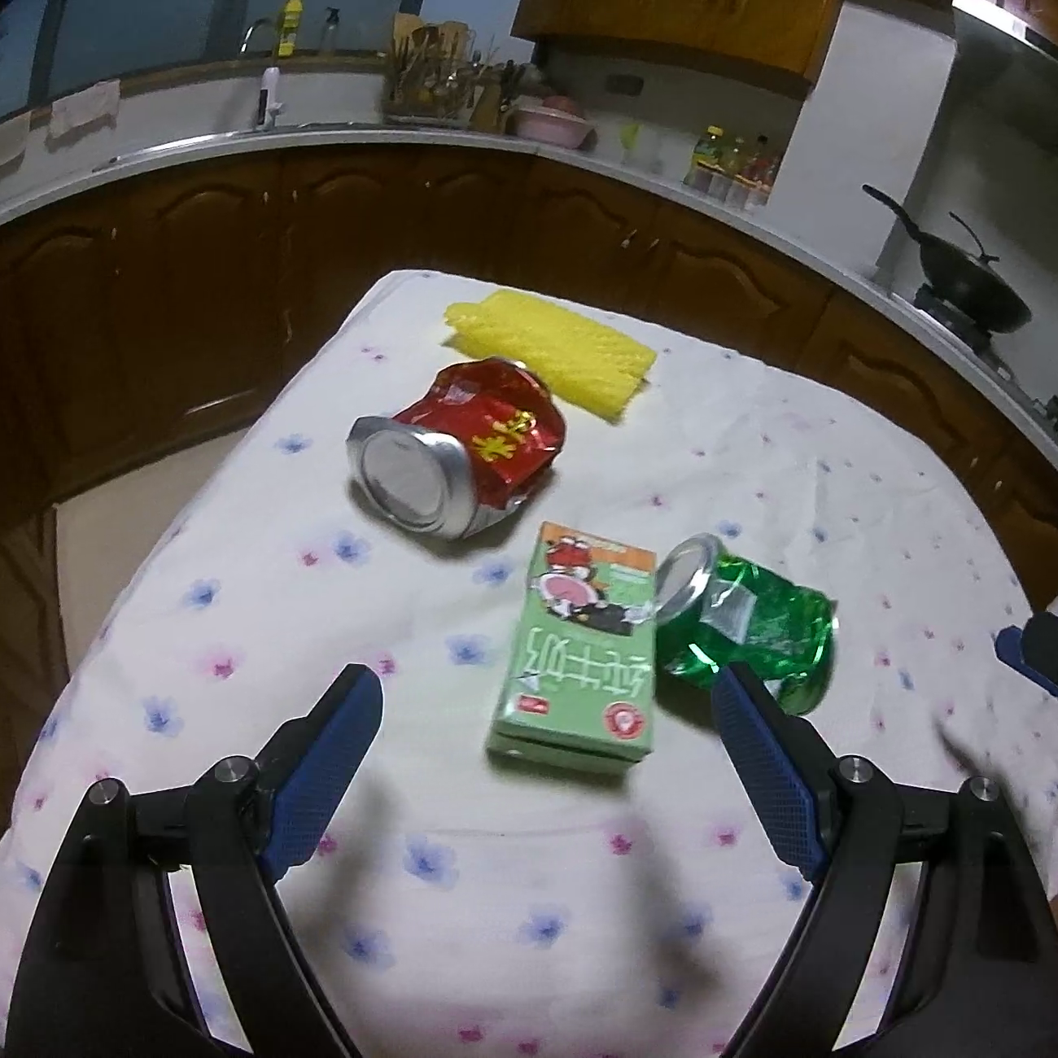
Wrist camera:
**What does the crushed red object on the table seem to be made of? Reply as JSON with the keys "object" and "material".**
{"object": "crushed red can", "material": "metal"}

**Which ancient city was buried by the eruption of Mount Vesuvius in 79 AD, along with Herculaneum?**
Pompeii

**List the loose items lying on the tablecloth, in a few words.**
Red can, green can, green carton, yellow cloth

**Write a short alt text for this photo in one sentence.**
A black and blue gripper reaches over a kitchen table holding two crushed cans, a green carton and a yellow cloth.

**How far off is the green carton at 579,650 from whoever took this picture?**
161 millimeters

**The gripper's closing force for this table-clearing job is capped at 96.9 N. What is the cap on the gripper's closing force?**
96.9 N

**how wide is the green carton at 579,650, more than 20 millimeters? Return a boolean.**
true

